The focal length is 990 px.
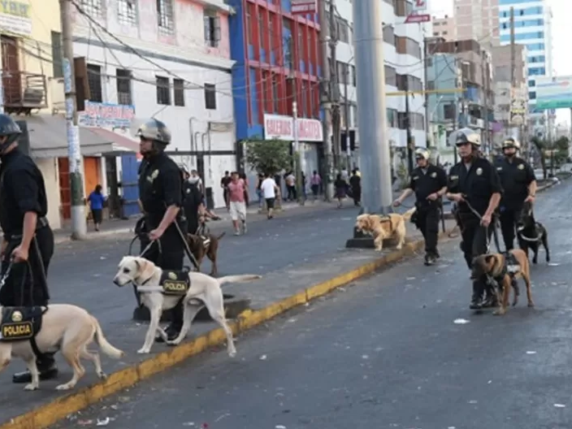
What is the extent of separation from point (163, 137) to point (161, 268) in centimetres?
118

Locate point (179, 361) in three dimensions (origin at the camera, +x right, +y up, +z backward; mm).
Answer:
(-936, -1285, -8671)

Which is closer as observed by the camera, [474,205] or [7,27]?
[474,205]

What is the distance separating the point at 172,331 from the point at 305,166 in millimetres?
50032

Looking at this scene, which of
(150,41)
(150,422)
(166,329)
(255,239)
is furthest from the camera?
(150,41)

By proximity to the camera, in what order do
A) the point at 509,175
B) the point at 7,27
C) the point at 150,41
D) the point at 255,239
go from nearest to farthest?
the point at 509,175, the point at 255,239, the point at 7,27, the point at 150,41

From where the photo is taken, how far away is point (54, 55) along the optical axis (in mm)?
33253

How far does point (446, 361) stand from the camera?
27.0 feet

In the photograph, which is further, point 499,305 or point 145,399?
point 499,305

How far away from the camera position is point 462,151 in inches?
459

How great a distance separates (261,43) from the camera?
2045 inches

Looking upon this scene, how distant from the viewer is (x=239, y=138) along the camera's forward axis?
49.0 m

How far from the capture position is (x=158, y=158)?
28.6 feet

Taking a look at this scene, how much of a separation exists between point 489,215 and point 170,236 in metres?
4.06

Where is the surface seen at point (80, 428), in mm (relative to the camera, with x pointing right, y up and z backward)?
(-1352, -1411, -6502)

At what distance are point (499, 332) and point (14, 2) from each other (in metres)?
24.8

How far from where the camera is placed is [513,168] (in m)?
14.3

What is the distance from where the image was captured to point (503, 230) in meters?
13.8

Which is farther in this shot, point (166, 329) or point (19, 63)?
point (19, 63)

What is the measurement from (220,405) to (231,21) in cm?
4377

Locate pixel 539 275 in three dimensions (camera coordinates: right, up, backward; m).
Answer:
(3.56, -0.86, -14.08)

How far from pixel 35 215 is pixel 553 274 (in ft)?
30.3

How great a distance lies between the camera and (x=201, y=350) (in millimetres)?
9169
